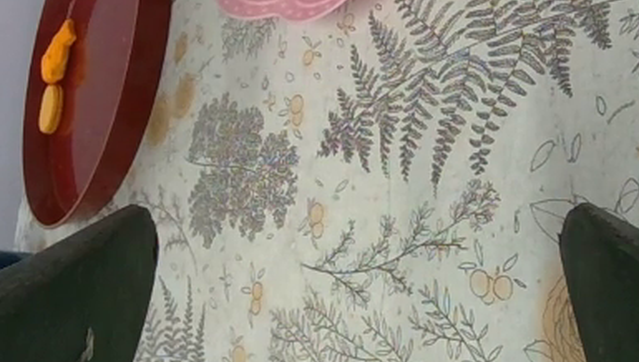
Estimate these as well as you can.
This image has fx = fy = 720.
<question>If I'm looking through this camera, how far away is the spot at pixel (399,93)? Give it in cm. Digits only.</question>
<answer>29.6</answer>
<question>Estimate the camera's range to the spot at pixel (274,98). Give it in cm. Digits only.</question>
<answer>38.1</answer>
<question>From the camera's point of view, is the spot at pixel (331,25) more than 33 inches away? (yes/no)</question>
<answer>no</answer>
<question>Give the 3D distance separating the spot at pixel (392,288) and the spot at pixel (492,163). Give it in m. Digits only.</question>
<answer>0.068</answer>
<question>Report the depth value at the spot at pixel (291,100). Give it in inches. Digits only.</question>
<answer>14.4</answer>
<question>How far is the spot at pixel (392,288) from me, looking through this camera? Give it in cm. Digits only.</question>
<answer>28.7</answer>
